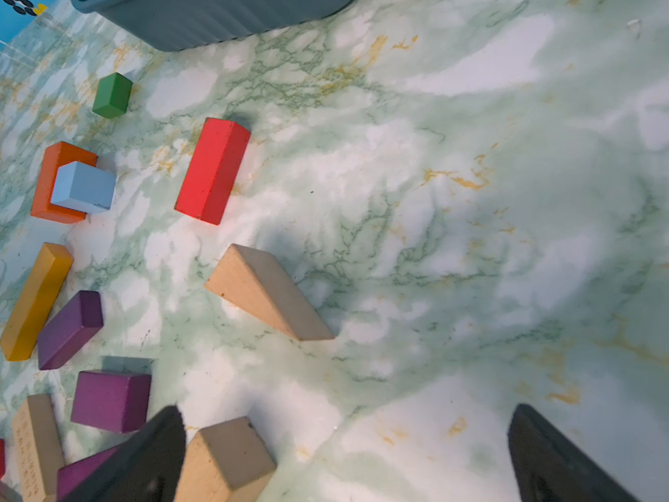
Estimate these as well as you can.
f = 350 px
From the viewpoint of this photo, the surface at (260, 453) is 165 mm away.
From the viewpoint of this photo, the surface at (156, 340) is 222 mm away.
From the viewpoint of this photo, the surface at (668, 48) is 121 mm away.
